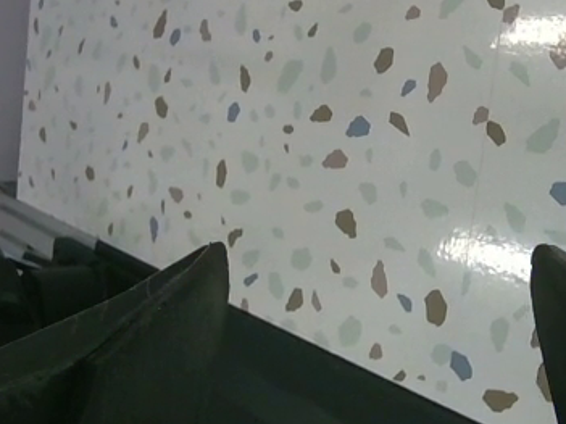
[request] So how far away from us is point 100,5 in this picture? (in cm) Answer in a sentence.
[reply] Its depth is about 60.5 cm.
[request] So how far away from us is point 50,15 in this picture? (in cm) Answer in a sentence.
[reply] Its depth is about 68.7 cm.
[request] So how far away from us is point 81,181 in this picture? (in cm) Answer in a sentence.
[reply] Its depth is about 64.1 cm.
